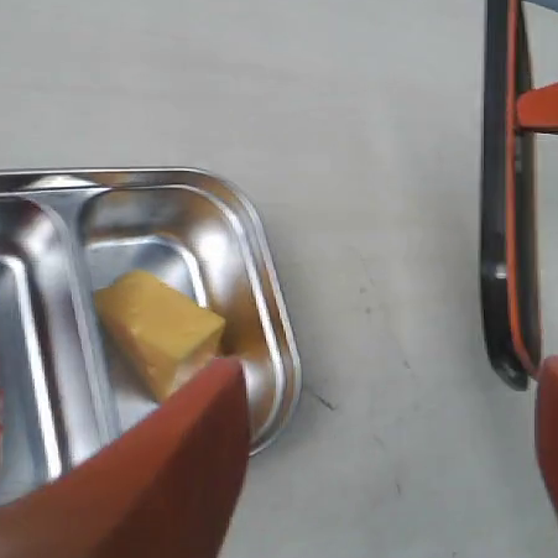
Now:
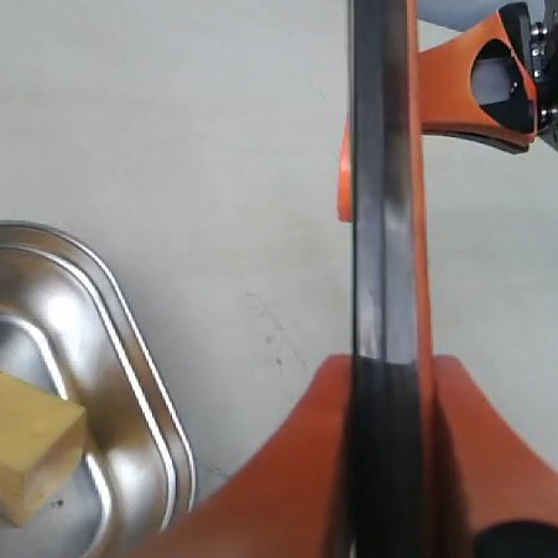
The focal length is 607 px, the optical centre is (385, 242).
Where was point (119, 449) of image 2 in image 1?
[239, 358]
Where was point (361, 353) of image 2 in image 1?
moved
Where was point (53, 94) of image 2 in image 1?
[214, 62]
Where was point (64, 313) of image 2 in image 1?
[214, 245]
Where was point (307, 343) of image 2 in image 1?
[393, 299]
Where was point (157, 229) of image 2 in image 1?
[283, 185]
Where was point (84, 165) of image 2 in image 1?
[233, 125]
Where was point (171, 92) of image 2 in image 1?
[305, 66]
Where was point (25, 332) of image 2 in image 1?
[181, 256]
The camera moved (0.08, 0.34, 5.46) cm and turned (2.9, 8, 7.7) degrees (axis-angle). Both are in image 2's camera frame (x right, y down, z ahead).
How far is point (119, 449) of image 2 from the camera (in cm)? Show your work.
In image 1: (239, 358)
Lens distortion: small
Corrected for the turn = (239, 358) rotated by (-2.9, -8, -7.7) degrees = (164, 421)
Shift in x = 164 - 119 = 45 px
Pixels from centre = 164 - 385 = -221 px
Depth = (focal length * move right - pixels from centre * move ahead) / shift = (607 * 0.08 - (-221) * 5.46) / 45 = (48.56 - (-1206.66)) / 45 = 1255.22 / 45 = 27.9 cm
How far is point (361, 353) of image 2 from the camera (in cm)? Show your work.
In image 1: it moved, so can't triangulate
Depth: about 9.1 cm
